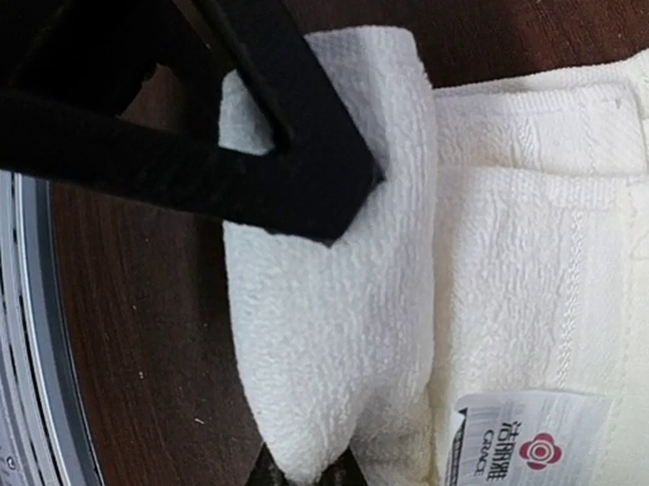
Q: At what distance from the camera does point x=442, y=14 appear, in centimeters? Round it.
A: 11
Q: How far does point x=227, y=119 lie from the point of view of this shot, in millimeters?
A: 71
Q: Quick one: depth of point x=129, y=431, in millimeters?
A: 164
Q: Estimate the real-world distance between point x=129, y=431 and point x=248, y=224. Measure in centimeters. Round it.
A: 15
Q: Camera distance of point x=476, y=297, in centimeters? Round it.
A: 10
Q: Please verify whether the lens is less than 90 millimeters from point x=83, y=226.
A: No
